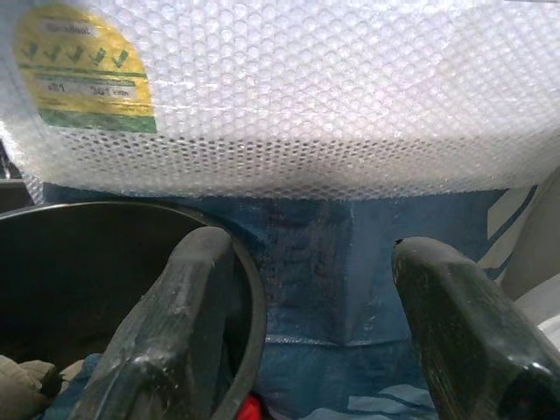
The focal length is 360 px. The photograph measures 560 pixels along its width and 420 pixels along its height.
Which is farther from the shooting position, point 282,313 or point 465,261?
point 282,313

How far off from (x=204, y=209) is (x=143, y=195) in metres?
0.060

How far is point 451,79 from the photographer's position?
270 mm

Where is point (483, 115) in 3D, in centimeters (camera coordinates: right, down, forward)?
(16.6, -7.8, 29.1)

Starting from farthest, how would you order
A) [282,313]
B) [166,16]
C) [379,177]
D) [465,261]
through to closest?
[282,313], [379,177], [166,16], [465,261]

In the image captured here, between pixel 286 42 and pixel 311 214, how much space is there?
0.185 metres

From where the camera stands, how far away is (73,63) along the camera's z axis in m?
0.246

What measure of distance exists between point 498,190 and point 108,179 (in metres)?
0.394

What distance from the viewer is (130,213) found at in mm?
362

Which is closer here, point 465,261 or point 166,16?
point 465,261

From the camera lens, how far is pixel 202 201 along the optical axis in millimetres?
361

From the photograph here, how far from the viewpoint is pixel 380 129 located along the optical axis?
30.1cm

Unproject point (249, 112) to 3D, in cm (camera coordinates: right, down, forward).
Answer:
(-2.5, -7.7, 28.0)

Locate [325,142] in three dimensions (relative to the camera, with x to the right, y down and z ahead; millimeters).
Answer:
(38, -58, 307)

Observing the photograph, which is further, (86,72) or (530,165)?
(530,165)

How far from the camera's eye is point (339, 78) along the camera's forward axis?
0.266 meters

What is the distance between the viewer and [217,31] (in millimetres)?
236

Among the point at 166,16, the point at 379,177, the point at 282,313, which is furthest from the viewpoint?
the point at 282,313

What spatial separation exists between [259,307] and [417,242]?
6.53 inches

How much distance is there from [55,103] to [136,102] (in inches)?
2.41

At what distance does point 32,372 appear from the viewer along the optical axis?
0.390 metres

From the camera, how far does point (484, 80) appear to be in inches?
10.70

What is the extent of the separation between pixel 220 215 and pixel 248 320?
0.505 feet
